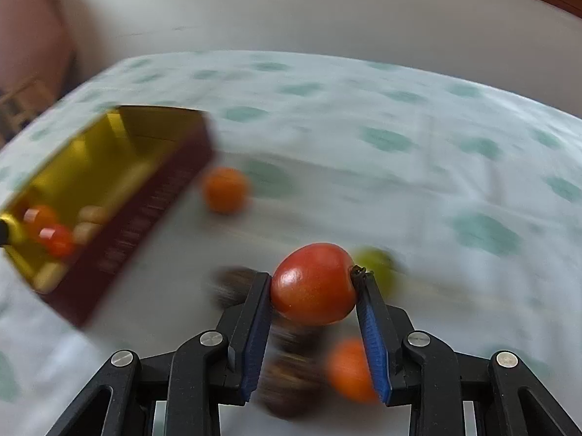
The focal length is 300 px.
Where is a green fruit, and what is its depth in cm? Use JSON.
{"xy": [373, 259], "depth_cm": 18.0}
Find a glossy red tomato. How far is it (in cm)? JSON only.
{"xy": [313, 290], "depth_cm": 10.1}
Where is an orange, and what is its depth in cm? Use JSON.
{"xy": [348, 376], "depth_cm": 13.4}
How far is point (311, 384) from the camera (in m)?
0.135
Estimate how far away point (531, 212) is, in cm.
24.6
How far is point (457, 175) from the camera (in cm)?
28.5
